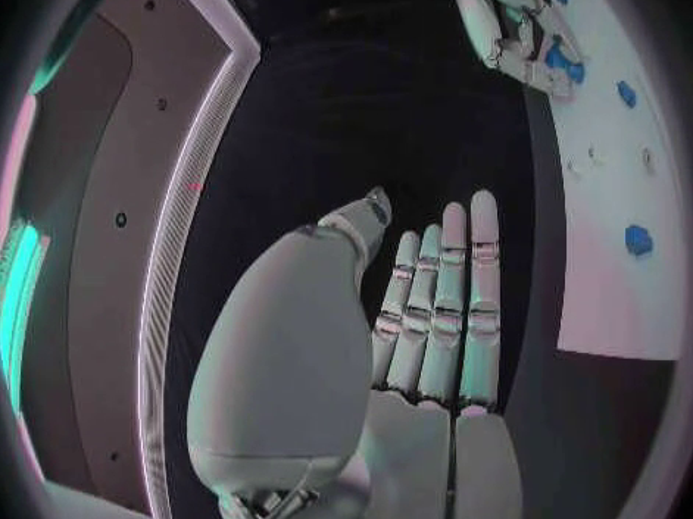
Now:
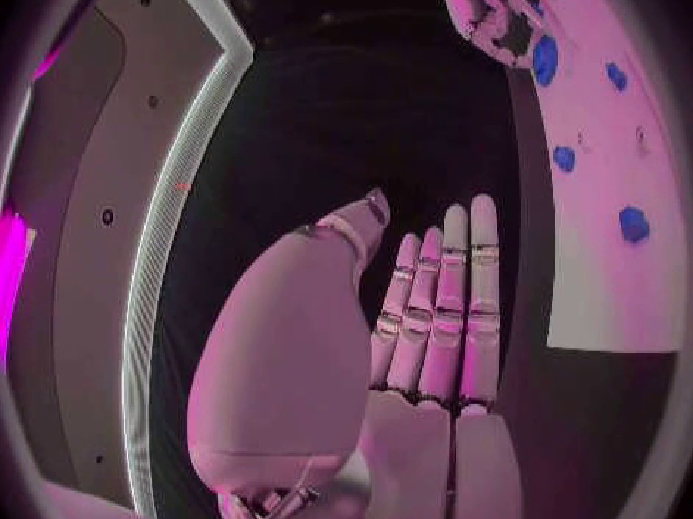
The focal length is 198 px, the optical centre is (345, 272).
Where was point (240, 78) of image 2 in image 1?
[248, 77]
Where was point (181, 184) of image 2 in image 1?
[193, 185]
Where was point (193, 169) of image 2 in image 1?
[204, 170]
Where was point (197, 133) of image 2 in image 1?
[207, 133]
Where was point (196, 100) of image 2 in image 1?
[204, 101]
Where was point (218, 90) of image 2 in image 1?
[226, 90]
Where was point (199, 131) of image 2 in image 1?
[208, 131]
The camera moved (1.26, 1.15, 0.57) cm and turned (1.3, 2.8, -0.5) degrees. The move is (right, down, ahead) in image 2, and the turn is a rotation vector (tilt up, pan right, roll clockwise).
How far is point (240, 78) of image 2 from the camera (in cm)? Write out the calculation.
Match in image 1: (248, 77)
Lens distortion: too large to triangulate
Depth ≈ 108.3 cm
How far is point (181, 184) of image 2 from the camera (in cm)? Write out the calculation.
Match in image 1: (193, 185)
Lens distortion: too large to triangulate
Depth ≈ 85.6 cm
